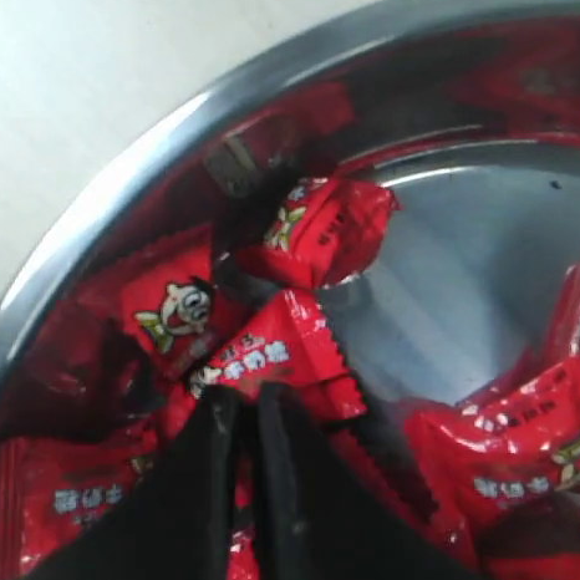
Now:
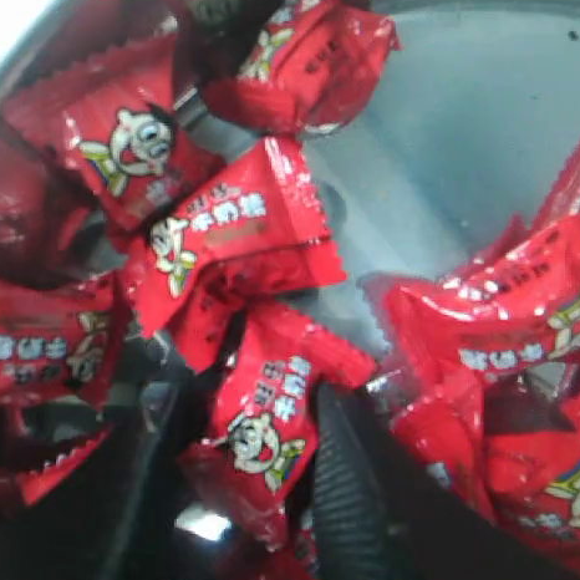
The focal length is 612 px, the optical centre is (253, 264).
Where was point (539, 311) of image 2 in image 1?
[545, 447]
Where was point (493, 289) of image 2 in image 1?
[504, 422]
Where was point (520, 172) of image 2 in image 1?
[521, 307]
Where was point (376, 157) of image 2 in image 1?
[389, 299]
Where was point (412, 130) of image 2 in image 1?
[419, 274]
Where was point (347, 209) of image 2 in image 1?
[367, 347]
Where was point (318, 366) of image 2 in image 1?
hidden
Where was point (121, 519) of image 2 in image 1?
on the gripper
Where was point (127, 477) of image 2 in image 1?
on the gripper
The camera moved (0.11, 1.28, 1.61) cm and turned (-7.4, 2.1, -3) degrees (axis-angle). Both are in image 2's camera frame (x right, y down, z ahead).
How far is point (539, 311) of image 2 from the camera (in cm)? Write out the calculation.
Same point in image 1: (545, 447)
Lens distortion: small
Without the rotation = (545, 447) rotated by (7.4, -2.1, 3) degrees = (502, 375)
Parallax in y = 375 − 311 = 64 px
Pixels from centre = 375 − 264 = 111 px
Depth = (focal length × move down − pixels from centre × move ahead) / parallax = (612 × 1.28 − 111 × 1.61) / 64 = (783.36 − 178.71) / 64 = 604.65 / 64 = 9.4 cm
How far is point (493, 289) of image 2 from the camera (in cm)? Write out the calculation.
Same point in image 1: (504, 422)
Lens distortion: small
Without the rotation = (504, 422) rotated by (7.4, -2.1, 3) degrees = (466, 350)
Parallax in y = 350 − 289 = 61 px
Pixels from centre = 350 − 264 = 86 px
Depth = (focal length × move down − pixels from centre × move ahead) / parallax = (612 × 1.28 − 86 × 1.61) / 61 = (783.36 − 138.46) / 61 = 644.9 / 61 = 10.6 cm
